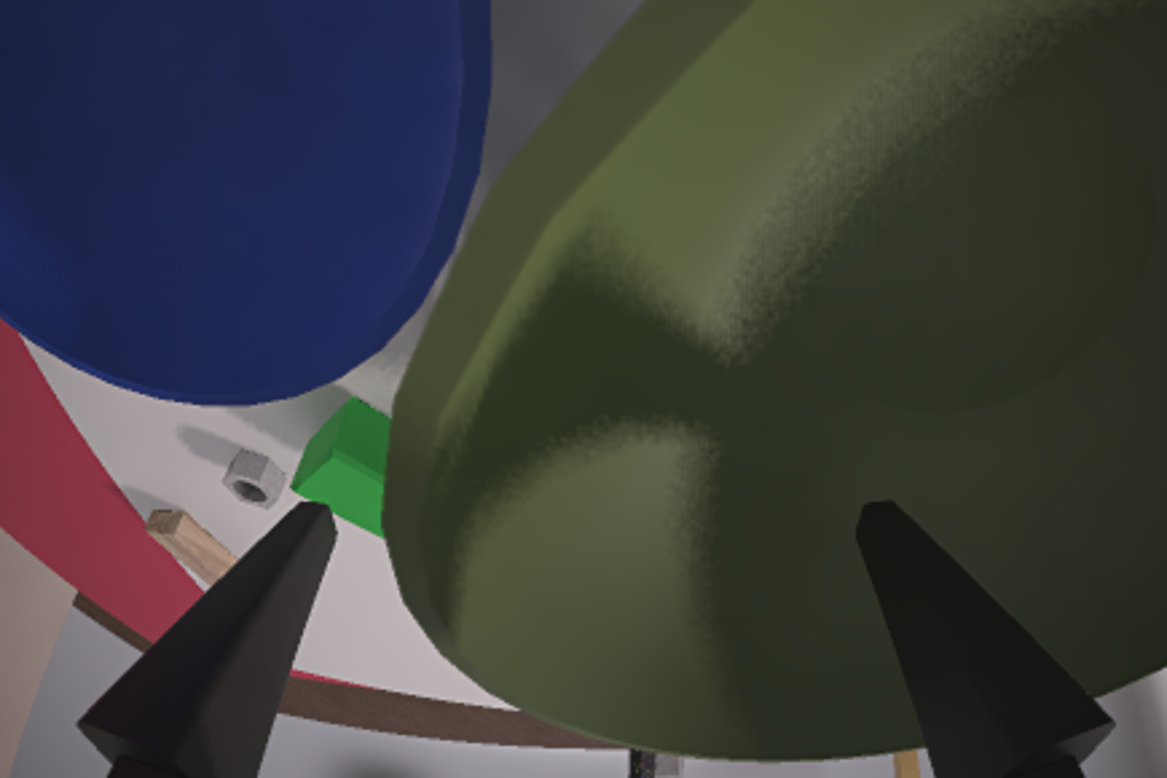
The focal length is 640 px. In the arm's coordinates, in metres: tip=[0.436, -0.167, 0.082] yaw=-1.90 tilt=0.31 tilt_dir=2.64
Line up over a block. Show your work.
Block: at (347, 465)
Going straight down, the gripper lands at: (603, 420)
Gap right in the picture ~ -0.055 m
Gap up in the picture ~ 0.000 m
Picture right, in the arm's axes = (cos(yaw), sin(yaw)) = (cos(-1.90), sin(-1.90)) = (-0.323, -0.946)
Picture up, in the arm's axes = (-sin(yaw), cos(yaw)) = (0.946, -0.323)
Move = gap right * picture right + gap up * picture up = -0.055 * (-0.323, -0.946) + 0.000 * (0.946, -0.323) = (0.018, 0.052) m
New position = tip + move = (0.436, -0.167) + (0.018, 0.052) = (0.454, -0.115) m
Distance to move = sqrt(0.018**2 + 0.052**2) = 0.055 m
Lined up before the move (within 0.02 m)? 0.055 >= 0.02, so no
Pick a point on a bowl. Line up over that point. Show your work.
Bowl: at (945, 285)
Going straight down, the gripper lands at: (603, 420)
Gap right in the picture ~ 0.062 m
Gap up in the picture ~ 0.044 m
Picture right, in the arm's axes = (cos(yaw), sin(yaw)) = (cos(-1.90), sin(-1.90)) = (-0.323, -0.946)
Picture up, in the arm's axes = (-sin(yaw), cos(yaw)) = (0.946, -0.323)
Move = gap right * picture right + gap up * picture up = 0.062 * (-0.323, -0.946) + 0.044 * (0.946, -0.323) = (0.022, -0.073) m
New position = tip + move = (0.436, -0.167) + (0.022, -0.073) = (0.458, -0.240) m
Distance to move = sqrt(0.022**2 + (-0.073)**2) = 0.076 m
Lined up before the move (within 0.02 m)? 0.076 >= 0.02, so no
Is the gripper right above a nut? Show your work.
Nut: at (256, 473)
Going straight down, the gripper lands at: (603, 420)
Gap right in the picture ~ -0.095 m
Gap up in the picture ~ -0.025 m
Picture right, in the arm's axes = (cos(yaw), sin(yaw)) = (cos(-1.90), sin(-1.90)) = (-0.323, -0.946)
Picture up, in the arm's axes = (-sin(yaw), cos(yaw)) = (0.946, -0.323)
Move = gap right * picture right + gap up * picture up = -0.095 * (-0.323, -0.946) + (-0.025) * (0.946, -0.323) = (0.007, 0.098) m
New position = tip + move = (0.436, -0.167) + (0.007, 0.098) = (0.443, -0.069) m
Distance to move = sqrt(0.007**2 + 0.098**2) = 0.098 m
Lined up (within 0.02 m)? 0.098 >= 0.02, so no
